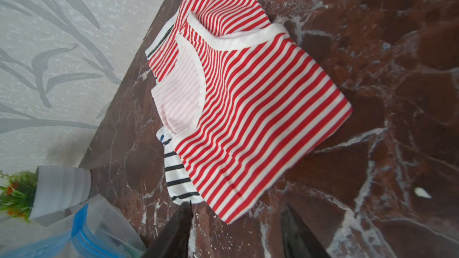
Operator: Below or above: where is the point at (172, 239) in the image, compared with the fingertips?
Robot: below
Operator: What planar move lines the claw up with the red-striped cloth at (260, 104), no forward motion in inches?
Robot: right: 1.0, up: 0.6
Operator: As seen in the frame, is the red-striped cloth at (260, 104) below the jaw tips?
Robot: no
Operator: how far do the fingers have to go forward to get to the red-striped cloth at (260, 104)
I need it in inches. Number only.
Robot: 3.7
